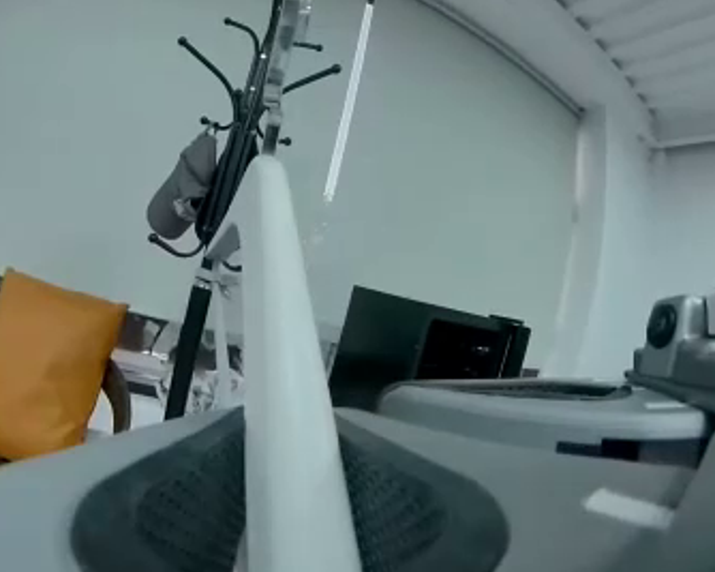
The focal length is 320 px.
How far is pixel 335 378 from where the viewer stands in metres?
1.102

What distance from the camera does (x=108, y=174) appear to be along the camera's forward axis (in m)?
0.872

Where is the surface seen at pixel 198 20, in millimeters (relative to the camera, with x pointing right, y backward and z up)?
(-588, -930, 1069)

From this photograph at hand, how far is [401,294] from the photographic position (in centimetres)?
148.6

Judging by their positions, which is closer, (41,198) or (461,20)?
(41,198)

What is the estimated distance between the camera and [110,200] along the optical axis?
89.0 centimetres

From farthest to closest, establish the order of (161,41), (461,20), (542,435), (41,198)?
(461,20), (161,41), (41,198), (542,435)

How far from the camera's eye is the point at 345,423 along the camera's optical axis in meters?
0.100

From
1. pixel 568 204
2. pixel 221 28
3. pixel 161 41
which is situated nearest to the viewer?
pixel 161 41

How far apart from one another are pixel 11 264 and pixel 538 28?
2837mm

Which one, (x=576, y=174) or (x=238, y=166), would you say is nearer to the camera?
(x=238, y=166)

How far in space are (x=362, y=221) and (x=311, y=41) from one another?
825 millimetres

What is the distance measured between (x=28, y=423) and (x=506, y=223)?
7.139 ft

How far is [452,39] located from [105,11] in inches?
67.76

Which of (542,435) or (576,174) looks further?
(576,174)

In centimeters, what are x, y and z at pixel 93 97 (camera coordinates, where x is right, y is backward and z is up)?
(-93.4, -79.9, 68.8)

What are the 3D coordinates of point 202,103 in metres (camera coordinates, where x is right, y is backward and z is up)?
(-0.558, -0.994, 0.685)

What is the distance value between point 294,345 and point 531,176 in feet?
7.153

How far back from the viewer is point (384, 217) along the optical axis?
1404 millimetres

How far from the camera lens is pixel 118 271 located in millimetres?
934

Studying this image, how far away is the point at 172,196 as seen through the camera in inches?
25.46

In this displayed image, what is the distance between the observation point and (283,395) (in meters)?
0.092

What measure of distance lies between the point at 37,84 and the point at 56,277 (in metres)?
0.761
